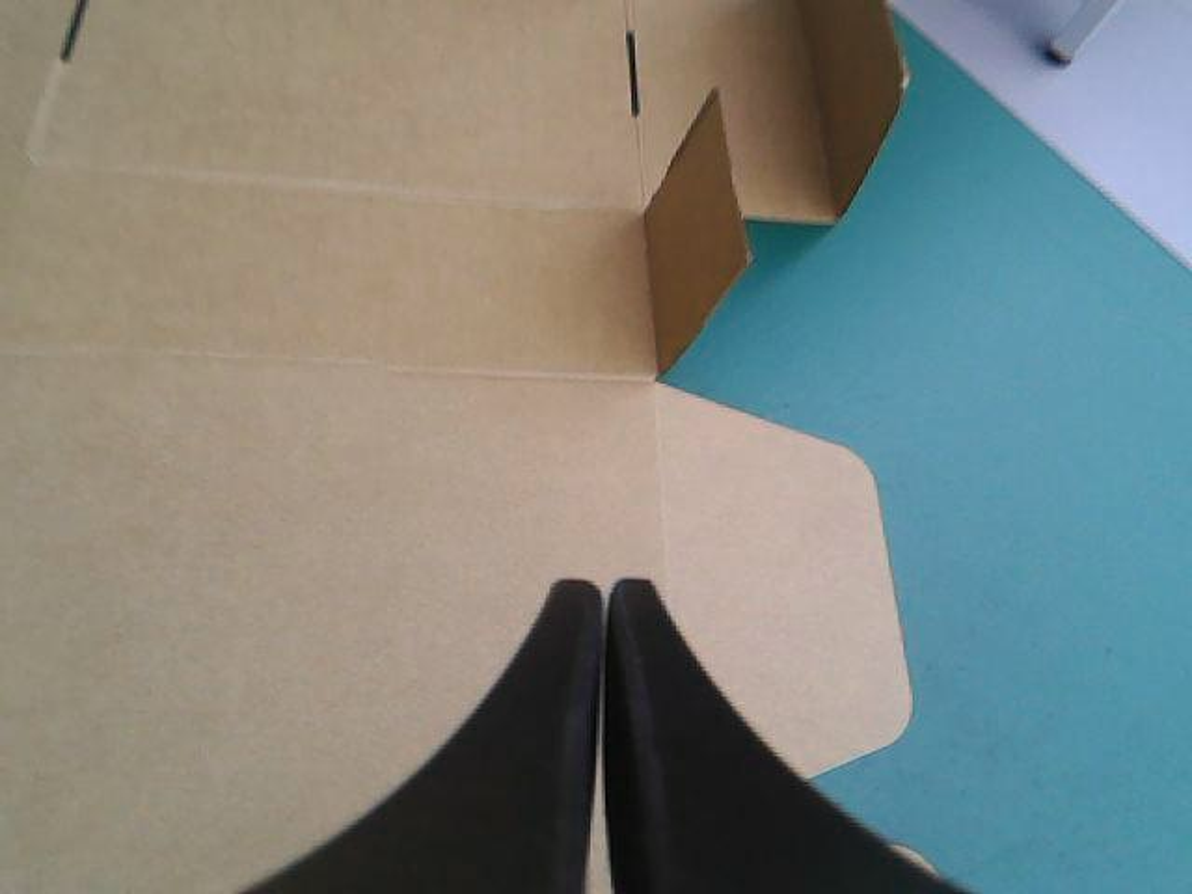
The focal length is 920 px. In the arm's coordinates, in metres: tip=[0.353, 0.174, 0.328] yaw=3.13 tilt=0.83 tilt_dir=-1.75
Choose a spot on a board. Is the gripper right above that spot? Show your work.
Board: pixel (282, 468)
Going straight down, the gripper lands at: (467, 774)
Gap right in the picture ≈ -0.082 m
Gap up in the picture ≈ 0.111 m
Picture right, in the arm's axes = (cos(yaw), sin(yaw)) = (cos(3.13), sin(3.13)) = (-1.000, 0.012)
Picture up, in the arm's axes = (-sin(yaw), cos(yaw)) = (-0.012, -1.000)
Move = gap right · picture right + gap up · picture up = -0.082 · (-1.000, 0.012) + 0.111 · (-0.012, -1.000) = (0.081, -0.112) m
Target = tip + move = (0.353, 0.174) + (0.081, -0.112) = (0.434, 0.062) m
Distance to move = √(0.081² + (-0.112)²) = 0.138 m
Lined up (within 0.02 m)? 0.138 ≥ 0.02, so no
